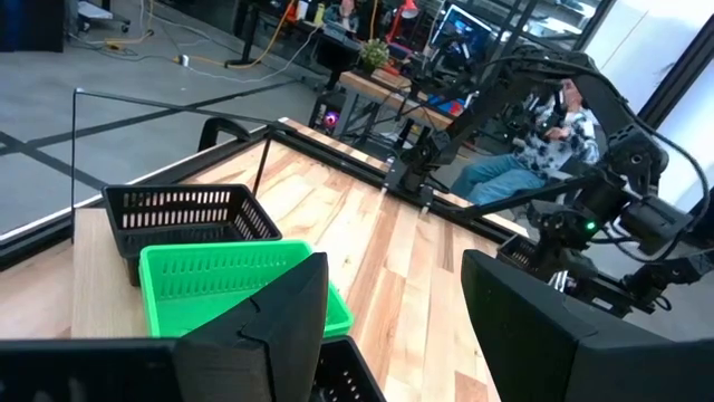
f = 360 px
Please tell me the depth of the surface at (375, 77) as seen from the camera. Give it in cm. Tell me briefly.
The z-distance from the camera to the surface at (375, 77) is 210.2 cm.
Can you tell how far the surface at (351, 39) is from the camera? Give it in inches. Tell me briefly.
Seen from the camera, the surface at (351, 39) lies at a depth of 129.5 in.
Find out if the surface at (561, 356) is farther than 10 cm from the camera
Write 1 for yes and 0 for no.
0
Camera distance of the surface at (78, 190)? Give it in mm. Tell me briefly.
From the lens, the surface at (78, 190) is about 1613 mm away.
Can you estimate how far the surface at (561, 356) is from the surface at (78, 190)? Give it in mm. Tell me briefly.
Straight-line distance, the surface at (78, 190) to the surface at (561, 356): 2030 mm.
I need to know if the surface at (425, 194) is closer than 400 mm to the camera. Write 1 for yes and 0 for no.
0
